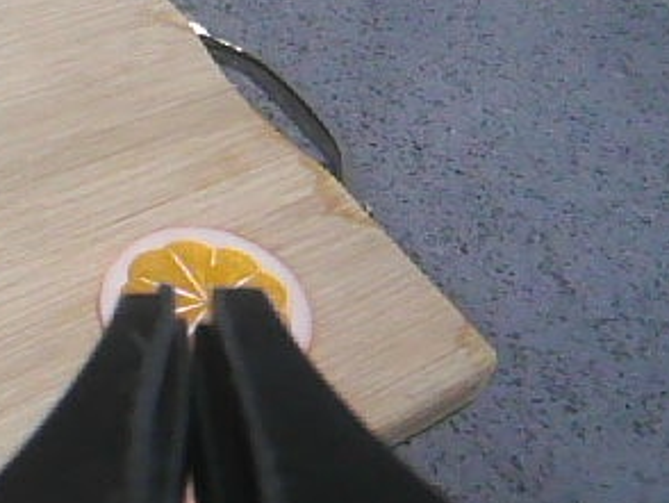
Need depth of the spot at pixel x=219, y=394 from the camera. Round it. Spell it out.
four inches

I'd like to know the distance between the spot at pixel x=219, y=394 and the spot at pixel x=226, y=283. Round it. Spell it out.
eight inches

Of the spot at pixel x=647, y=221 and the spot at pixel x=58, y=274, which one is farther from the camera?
the spot at pixel x=647, y=221

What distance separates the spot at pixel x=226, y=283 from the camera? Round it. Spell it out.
twelve inches

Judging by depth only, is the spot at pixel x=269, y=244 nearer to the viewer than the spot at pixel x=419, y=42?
yes

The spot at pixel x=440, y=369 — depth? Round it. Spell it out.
thirteen inches

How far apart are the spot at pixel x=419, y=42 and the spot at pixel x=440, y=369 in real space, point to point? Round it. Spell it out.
seven inches

